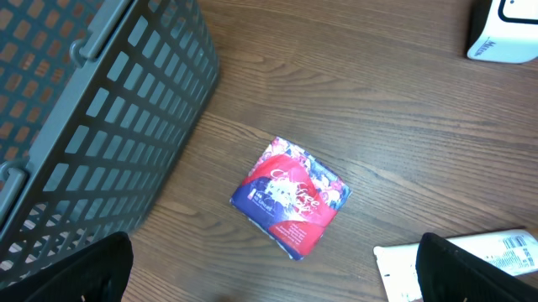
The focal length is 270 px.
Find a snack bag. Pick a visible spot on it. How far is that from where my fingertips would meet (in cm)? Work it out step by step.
Where the fingertips would meet: at (267, 248), depth ~ 9.5 cm
Snack bag: at (290, 196), depth ~ 36.9 cm
Ahead = object depth - fingertip depth = 36.9 - 9.5 = 27.4 cm
Right of the fingertips ~ 2.9 cm
Down from the fingertips ~ 2.7 cm
Straight-line distance = sqrt(ahead**2 + right**2 + down**2) = sqrt(27.4**2 + 2.9**2 + 2.7**2) = 27.7 cm
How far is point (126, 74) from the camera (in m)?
0.252
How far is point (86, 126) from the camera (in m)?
0.236
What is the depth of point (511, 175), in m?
0.387
